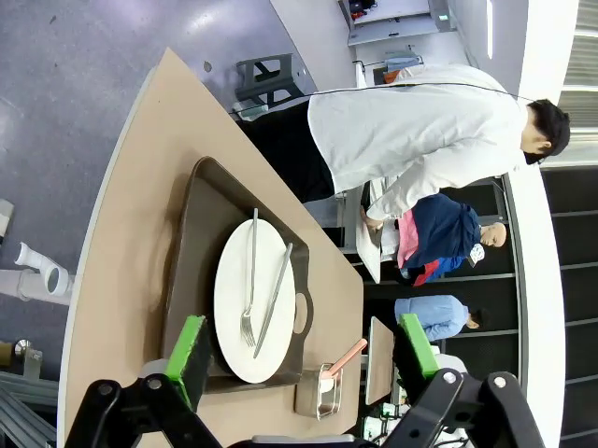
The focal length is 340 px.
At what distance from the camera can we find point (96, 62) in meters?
1.099

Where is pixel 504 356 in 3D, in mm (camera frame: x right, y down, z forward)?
(2772, 1714, 3760)

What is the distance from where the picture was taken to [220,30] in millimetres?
2006

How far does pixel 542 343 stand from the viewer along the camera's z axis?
11.056 ft

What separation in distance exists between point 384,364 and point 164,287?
2.496 metres

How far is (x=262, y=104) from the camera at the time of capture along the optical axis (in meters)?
2.275

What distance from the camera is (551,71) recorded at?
280.7cm

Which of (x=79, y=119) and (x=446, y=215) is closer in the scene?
(x=79, y=119)

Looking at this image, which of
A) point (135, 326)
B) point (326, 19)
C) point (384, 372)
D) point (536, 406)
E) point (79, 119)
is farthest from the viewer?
point (326, 19)

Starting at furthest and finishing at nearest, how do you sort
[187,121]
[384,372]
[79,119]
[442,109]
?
1. [384,372]
2. [79,119]
3. [442,109]
4. [187,121]

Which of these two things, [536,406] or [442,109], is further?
[536,406]

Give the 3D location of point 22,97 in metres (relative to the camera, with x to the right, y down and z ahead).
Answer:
(-0.926, -0.442, 0.805)

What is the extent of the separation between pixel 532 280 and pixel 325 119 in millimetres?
4314

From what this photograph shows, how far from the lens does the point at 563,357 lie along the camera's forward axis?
10.311 feet

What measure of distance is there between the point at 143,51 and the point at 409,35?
20.770ft

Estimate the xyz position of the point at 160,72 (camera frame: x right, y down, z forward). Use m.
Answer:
(-0.170, -0.193, 0.364)

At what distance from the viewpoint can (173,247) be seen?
1.246ft

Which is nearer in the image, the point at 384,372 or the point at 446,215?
the point at 446,215

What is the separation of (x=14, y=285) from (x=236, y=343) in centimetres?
86.1

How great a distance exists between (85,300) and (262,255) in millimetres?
310

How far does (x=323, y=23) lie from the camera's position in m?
4.598

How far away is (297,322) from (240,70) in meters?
2.076

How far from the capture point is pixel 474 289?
173.24 inches
